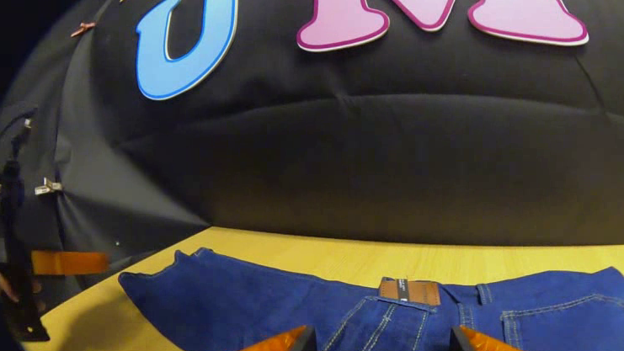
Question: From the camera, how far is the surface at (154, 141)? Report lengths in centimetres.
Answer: About 56.5 centimetres

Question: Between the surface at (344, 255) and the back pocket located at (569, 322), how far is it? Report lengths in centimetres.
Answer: About 33.4 centimetres

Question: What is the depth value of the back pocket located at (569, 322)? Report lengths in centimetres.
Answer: About 10.4 centimetres

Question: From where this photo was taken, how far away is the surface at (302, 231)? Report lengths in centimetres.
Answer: About 49.6 centimetres

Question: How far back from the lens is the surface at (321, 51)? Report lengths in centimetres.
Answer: About 32.1 centimetres

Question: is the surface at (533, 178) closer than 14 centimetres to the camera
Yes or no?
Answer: No

